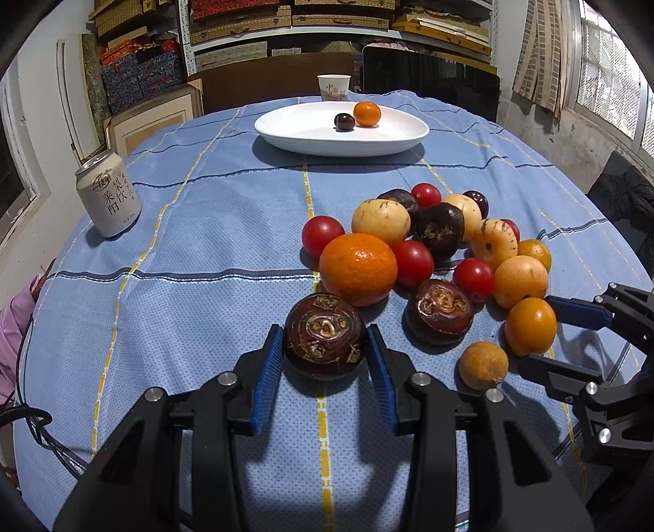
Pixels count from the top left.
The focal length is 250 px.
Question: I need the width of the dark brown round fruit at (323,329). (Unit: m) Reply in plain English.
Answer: The real width of the dark brown round fruit at (323,329) is roughly 0.036 m.

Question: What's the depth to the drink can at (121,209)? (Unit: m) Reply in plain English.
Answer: The distance from the camera to the drink can at (121,209) is 0.201 m.

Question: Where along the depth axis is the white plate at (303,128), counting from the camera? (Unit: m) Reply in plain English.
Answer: The white plate at (303,128) sits 0.362 m from the camera.

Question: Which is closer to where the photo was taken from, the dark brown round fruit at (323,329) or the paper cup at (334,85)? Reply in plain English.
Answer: In the comparison between the dark brown round fruit at (323,329) and the paper cup at (334,85), the closer to the camera is the dark brown round fruit.

